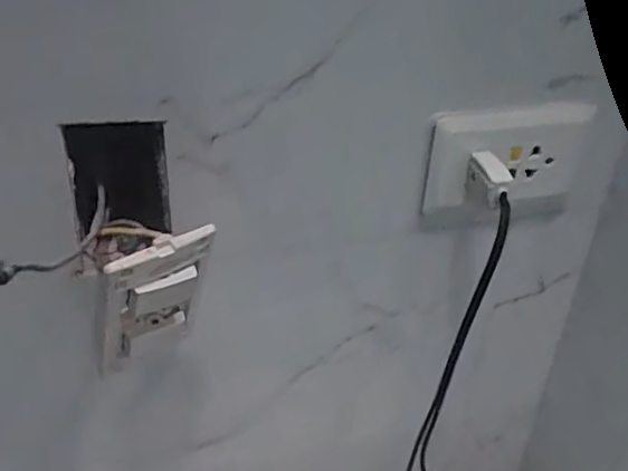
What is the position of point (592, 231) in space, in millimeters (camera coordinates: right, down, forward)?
(211, -3, 486)

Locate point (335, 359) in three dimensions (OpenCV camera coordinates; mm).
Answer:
(17, 97, 500)

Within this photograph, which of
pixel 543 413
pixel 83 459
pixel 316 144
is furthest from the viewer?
pixel 543 413

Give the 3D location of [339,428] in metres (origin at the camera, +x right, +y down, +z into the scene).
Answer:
(0.022, 0.167, 0.557)

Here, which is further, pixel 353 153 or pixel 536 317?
pixel 536 317

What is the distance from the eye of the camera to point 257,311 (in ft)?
1.43

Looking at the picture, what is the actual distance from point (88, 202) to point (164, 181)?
1.99 inches

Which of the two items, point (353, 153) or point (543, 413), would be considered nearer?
point (353, 153)

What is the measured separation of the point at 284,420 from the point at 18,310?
224 millimetres

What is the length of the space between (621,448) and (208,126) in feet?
1.31

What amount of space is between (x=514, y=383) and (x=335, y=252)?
0.25 meters

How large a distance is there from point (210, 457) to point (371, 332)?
0.566ft

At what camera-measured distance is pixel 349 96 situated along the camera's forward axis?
381 mm

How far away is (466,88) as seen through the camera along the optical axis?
38.8 centimetres

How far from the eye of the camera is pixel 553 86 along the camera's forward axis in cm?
39.9

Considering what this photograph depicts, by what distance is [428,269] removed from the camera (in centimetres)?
46.7

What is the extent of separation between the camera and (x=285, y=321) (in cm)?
45.3

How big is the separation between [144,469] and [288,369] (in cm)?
15.3

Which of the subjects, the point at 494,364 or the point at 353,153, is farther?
the point at 494,364

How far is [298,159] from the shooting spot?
397 mm

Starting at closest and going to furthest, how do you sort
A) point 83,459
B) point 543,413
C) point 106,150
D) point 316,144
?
point 106,150 → point 316,144 → point 83,459 → point 543,413

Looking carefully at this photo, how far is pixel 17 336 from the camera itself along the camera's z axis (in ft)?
1.45

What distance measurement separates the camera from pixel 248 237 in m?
0.41
